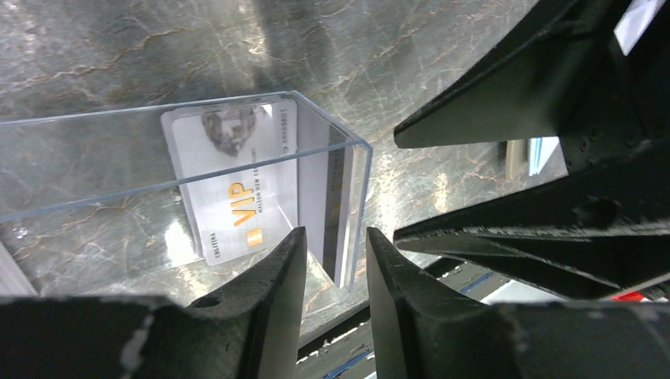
Question: Find the distance between the spot at pixel <607, 113> and the camera. Answer in a sentence.
Answer: The spot at pixel <607, 113> is at a depth of 0.126 m.

Question: How far away from the viewer does the spot at pixel <390, 108> sit? Tell me briefly.
Answer: The spot at pixel <390, 108> sits 0.207 m from the camera.

Question: The spot at pixel <566, 159> is less than 0.37 m from camera, true? Answer yes or no.
Answer: Yes

Question: Could you check if the spot at pixel <239, 121> is closer to the camera than 0.1 m? Answer yes or no.
Answer: No

Question: What is the depth value of the spot at pixel <455, 239>? Answer in a sentence.
Answer: In camera coordinates, the spot at pixel <455, 239> has a depth of 0.129 m.

Question: What's the camera depth reading for the spot at pixel <541, 238>? Answer in a sentence.
Answer: Measured from the camera, the spot at pixel <541, 238> is 0.107 m away.

Question: Estimate the real-world distance between the spot at pixel <390, 108> and the spot at pixel <607, 113>. Answer in a sentence.
Answer: The Euclidean distance from the spot at pixel <390, 108> to the spot at pixel <607, 113> measures 0.109 m.

